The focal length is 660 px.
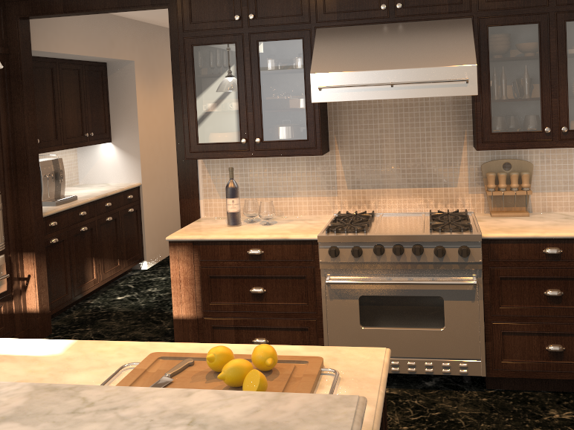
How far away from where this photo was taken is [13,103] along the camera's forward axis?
478 centimetres

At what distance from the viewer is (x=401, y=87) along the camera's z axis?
360cm

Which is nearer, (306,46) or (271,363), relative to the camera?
(271,363)

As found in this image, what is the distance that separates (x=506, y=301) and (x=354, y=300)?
0.85 meters

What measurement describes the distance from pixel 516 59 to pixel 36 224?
3566mm

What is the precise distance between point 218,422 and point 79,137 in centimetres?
533

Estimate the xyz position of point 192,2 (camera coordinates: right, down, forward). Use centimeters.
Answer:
(-61, -135, 407)

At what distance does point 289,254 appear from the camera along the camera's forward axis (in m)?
3.91

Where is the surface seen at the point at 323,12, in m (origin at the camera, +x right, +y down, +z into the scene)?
(0.22, -1.23, 3.90)

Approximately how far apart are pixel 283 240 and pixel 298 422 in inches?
103

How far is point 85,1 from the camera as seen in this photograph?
452 centimetres

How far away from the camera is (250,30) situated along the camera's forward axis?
4018 millimetres

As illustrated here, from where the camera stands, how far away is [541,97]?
12.2ft

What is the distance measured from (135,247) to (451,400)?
3968mm

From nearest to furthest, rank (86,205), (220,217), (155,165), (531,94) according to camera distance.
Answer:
(531,94) → (220,217) → (86,205) → (155,165)

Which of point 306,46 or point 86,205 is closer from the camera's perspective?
point 306,46

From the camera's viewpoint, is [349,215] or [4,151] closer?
[349,215]

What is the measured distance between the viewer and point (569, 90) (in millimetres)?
3695

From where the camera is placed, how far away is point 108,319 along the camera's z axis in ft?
17.9

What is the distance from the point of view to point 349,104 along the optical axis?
14.0ft

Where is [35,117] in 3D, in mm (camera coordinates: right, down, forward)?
(-1882, -728, 4906)

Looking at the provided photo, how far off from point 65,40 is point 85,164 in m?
1.83

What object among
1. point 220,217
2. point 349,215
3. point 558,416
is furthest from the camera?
point 220,217
